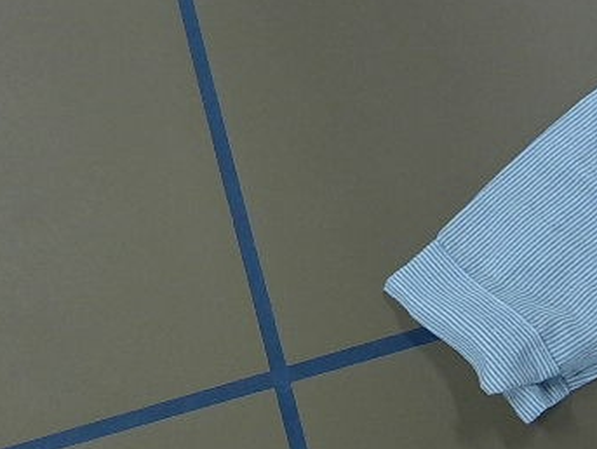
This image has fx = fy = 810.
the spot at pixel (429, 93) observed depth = 50.3cm
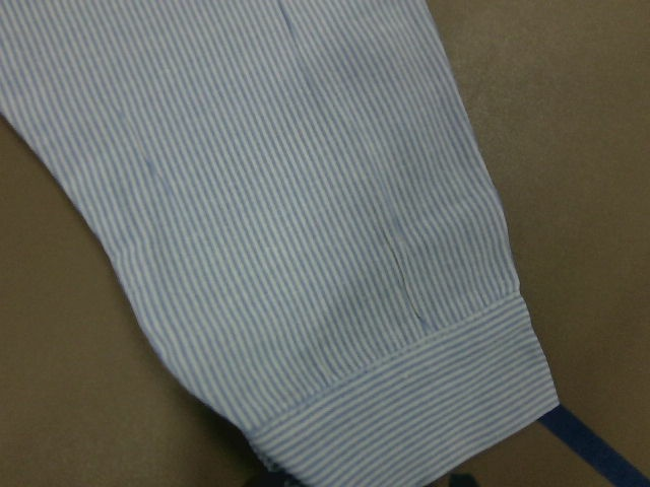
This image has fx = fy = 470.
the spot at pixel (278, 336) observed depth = 15.6cm
